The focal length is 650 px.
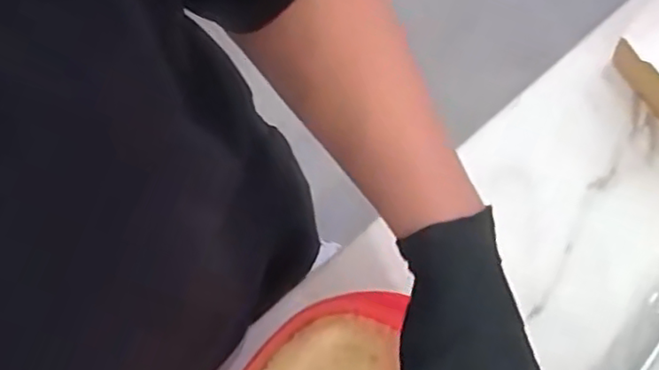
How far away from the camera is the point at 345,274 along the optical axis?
550 millimetres

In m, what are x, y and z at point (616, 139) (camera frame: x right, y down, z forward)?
(0.260, -0.041, 0.581)

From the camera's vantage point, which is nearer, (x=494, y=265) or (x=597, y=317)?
(x=494, y=265)

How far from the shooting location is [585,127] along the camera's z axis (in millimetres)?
585

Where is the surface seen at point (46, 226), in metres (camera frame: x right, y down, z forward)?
(-0.117, 0.017, 0.276)

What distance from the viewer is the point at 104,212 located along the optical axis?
280 millimetres

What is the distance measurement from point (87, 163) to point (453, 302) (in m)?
0.19

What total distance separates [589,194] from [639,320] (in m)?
0.12

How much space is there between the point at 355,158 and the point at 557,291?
0.27 metres

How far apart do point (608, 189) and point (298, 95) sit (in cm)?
32.7

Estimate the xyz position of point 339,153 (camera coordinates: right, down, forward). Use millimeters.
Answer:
(6, -19, 398)

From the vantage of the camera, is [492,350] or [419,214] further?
[419,214]

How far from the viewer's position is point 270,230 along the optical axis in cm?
51.9

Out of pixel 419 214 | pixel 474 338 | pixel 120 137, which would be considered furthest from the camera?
pixel 419 214

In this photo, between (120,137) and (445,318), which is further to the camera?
(445,318)

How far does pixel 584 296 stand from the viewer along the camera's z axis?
548mm

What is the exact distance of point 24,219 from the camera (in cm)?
27.4

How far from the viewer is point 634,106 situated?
0.58 metres

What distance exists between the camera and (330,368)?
499 mm

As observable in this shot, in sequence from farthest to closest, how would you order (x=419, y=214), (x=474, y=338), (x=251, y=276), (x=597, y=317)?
(x=597, y=317), (x=251, y=276), (x=419, y=214), (x=474, y=338)

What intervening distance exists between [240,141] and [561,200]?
11.77 inches

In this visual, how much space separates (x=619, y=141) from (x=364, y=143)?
310mm

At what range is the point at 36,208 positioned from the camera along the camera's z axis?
0.898ft
